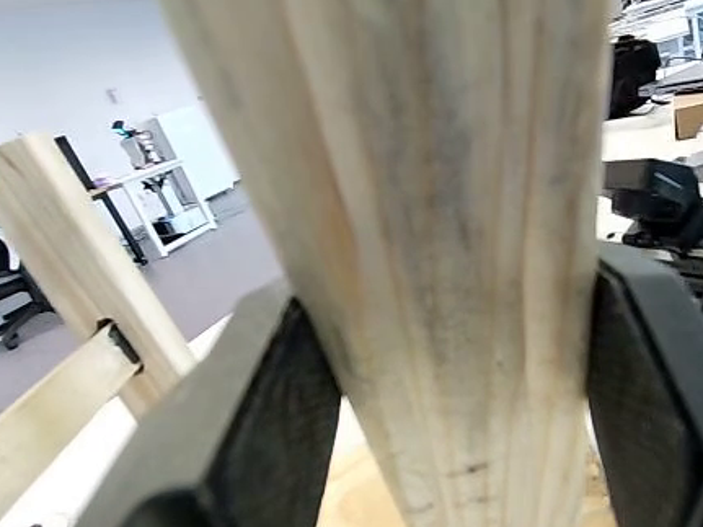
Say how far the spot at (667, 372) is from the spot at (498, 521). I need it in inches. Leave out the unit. 2.2
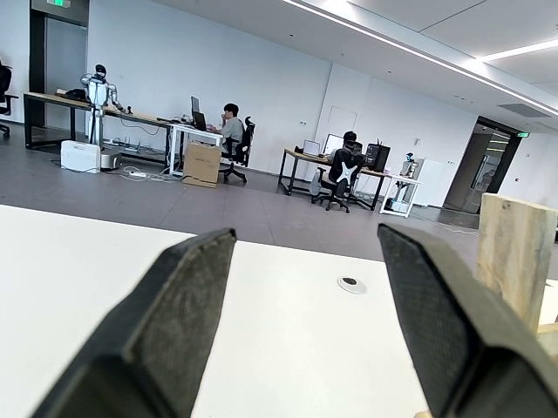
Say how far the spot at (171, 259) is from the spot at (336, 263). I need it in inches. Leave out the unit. 22.9
